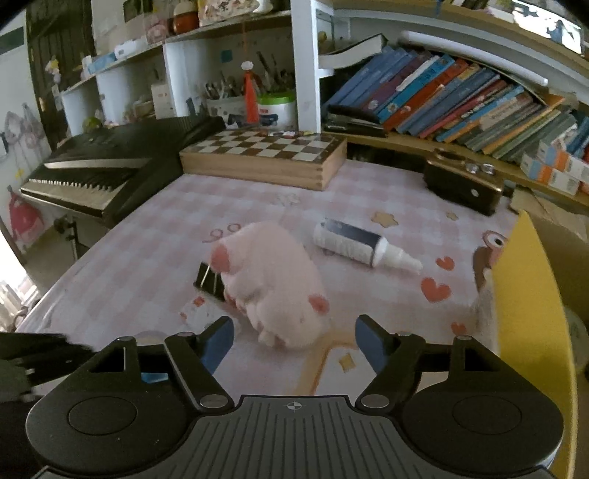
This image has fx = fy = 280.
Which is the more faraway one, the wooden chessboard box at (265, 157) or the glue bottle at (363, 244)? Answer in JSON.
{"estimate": "wooden chessboard box"}

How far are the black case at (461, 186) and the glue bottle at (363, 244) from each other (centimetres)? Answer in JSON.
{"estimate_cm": 22.2}

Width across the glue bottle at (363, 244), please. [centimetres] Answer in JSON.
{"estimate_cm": 3.3}

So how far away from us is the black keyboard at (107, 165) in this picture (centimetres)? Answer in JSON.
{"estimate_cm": 53.2}

